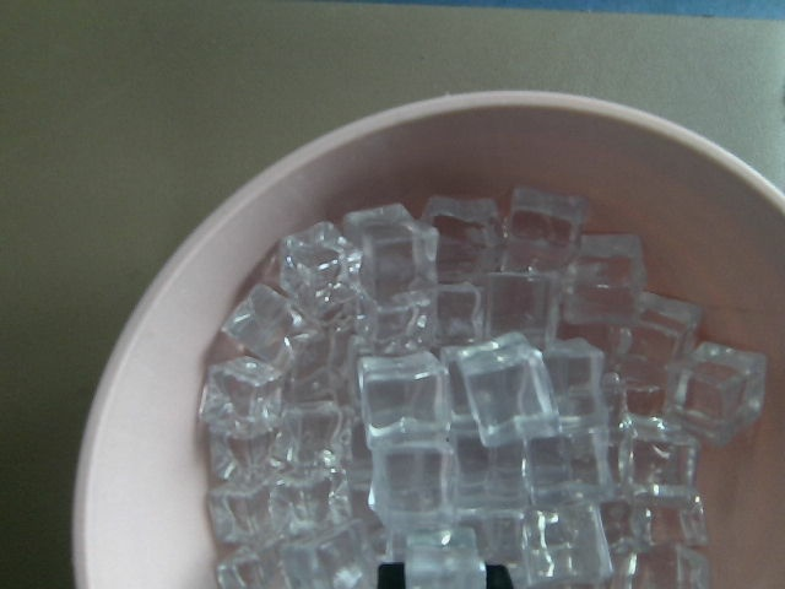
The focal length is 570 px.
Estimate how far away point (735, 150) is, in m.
0.237
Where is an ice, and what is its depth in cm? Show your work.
Position in the image: (718, 385)
Edges: (703, 439), (724, 347)
Span in the image = √((724 - 703)² + (439 - 347)²) = 94 px
Physical span ≈ 3.0 cm
Depth = focal length × physical span / span in the image = 570 × 3.0 / 94 = 18.2 cm
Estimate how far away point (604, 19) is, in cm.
23.0
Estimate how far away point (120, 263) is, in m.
0.218
